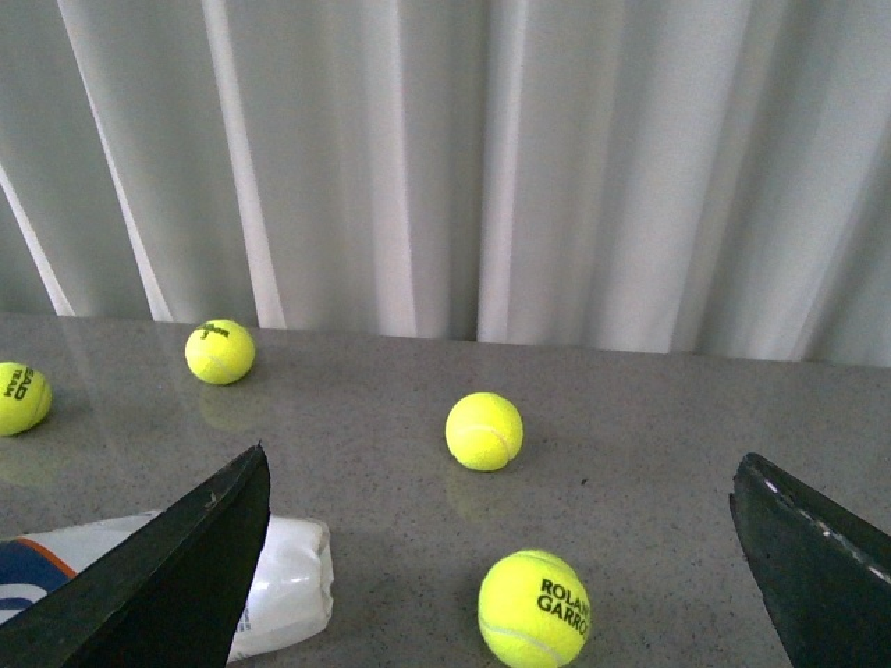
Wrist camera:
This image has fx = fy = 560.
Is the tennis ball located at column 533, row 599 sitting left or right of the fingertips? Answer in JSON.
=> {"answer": "right"}
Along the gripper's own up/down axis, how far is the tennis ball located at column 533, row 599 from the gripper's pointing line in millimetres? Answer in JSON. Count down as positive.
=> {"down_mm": 210}
